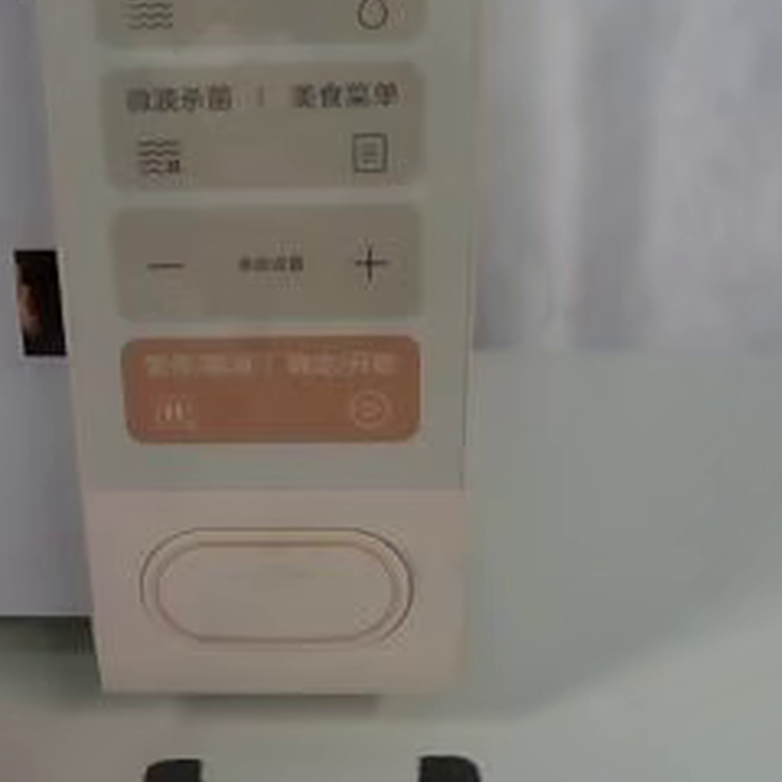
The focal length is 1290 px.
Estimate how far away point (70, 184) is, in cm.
23.8
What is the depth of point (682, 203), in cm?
54.4
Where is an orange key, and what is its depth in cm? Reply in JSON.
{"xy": [272, 392], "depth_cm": 25.2}
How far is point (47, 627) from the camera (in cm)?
33.0
